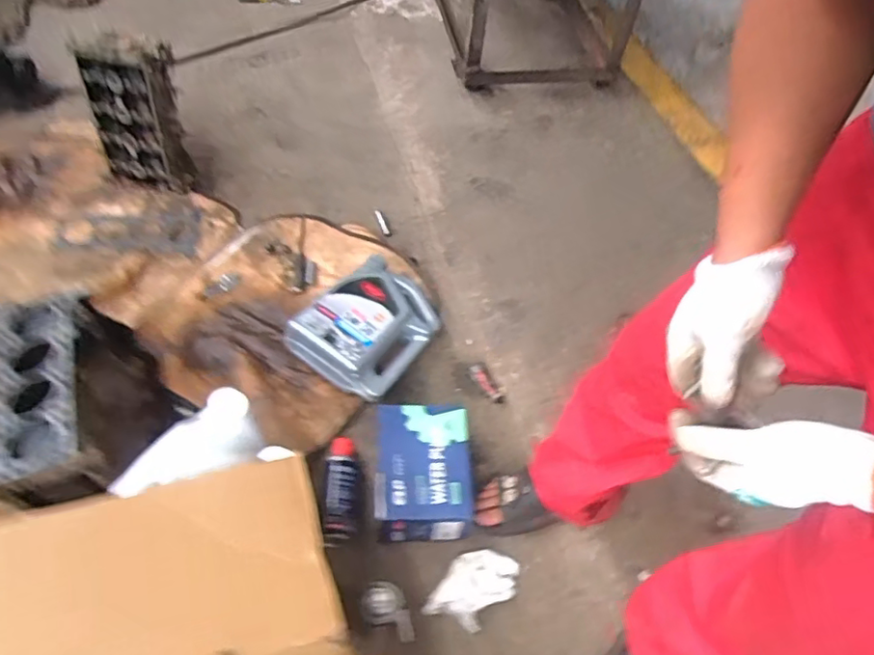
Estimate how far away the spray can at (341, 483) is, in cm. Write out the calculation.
Endpoints: (344, 436), (341, 541)
Physical size ≈ 19.1 cm
Size in pixels = √((344 - 341)² + (541 - 436)²) = 105 px
Focal length ≈ 600 px
Depth = focal length × physical size / size in pixels = 600 × 19.1 / 105 = 109.1 cm
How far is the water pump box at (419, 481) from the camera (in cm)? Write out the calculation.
Endpoints: (424, 406), (424, 541)
Physical size ≈ 24.3 cm
Size in pixels = 541 - 406 = 135 px
Depth = focal length × physical size / size in pixels = 600 × 24.3 / 135 = 108.0 cm
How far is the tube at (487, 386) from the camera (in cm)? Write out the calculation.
Endpoints: (472, 363), (502, 405)
Physical size ≈ 10.6 cm
Size in pixels = √((502 - 472)² + (405 - 363)²) = 52 px
Depth = focal length × physical size / size in pixels = 600 × 10.6 / 52 = 122.3 cm
